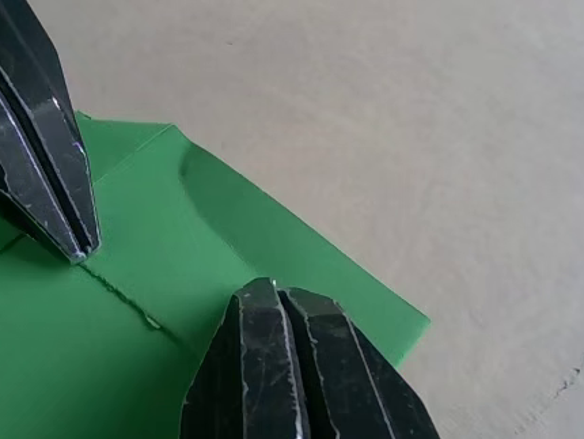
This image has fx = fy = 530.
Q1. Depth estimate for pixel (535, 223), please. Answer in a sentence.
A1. Seen from the camera, pixel (535, 223) lies at a depth of 13.6 cm.

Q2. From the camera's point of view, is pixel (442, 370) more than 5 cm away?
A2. yes

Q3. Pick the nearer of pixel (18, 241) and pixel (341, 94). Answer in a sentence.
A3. Of the two, pixel (18, 241) and pixel (341, 94), the one nearest the camera is pixel (18, 241).

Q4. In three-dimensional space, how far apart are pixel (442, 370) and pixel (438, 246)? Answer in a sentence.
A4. The estimated distance from pixel (438, 246) to pixel (442, 370) is 3.1 cm.

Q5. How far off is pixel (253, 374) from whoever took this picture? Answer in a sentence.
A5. In camera coordinates, pixel (253, 374) has a depth of 6.5 cm.

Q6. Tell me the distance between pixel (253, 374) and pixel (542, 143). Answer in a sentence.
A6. The actual distance between pixel (253, 374) and pixel (542, 143) is close to 12.6 cm.

